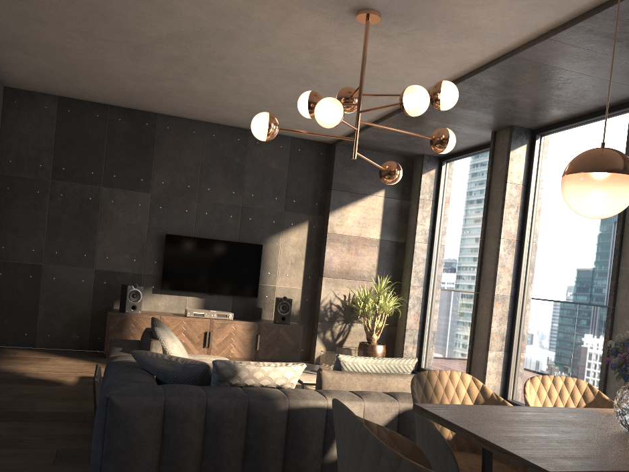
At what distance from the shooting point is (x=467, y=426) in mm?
1948

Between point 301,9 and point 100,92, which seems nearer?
point 301,9

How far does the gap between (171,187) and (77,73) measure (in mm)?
1822

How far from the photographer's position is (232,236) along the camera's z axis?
25.8ft

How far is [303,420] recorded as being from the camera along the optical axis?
2982 mm

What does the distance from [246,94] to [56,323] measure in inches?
142

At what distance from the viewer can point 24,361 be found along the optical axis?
20.2ft

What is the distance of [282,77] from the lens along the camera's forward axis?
5782 mm

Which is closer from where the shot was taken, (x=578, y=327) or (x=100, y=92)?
(x=578, y=327)

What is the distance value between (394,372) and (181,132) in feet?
17.0

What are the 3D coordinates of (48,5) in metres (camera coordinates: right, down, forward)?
(-2.01, -1.74, 4.65)

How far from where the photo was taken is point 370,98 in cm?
612

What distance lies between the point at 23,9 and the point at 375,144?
4.45 meters

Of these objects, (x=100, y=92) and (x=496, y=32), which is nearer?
(x=496, y=32)

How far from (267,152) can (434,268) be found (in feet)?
9.04

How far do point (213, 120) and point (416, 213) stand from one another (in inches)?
117

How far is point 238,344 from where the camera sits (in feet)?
24.0

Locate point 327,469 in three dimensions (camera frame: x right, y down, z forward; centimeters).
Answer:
(7, 123, 302)

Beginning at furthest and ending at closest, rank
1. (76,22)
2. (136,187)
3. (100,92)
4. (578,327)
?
(136,187), (100,92), (578,327), (76,22)

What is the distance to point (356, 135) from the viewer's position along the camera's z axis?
13.7 feet

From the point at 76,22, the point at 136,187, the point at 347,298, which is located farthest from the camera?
the point at 347,298

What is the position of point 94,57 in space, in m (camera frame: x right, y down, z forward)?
(-2.08, -1.67, 5.75)

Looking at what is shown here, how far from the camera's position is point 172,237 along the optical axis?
7.54m
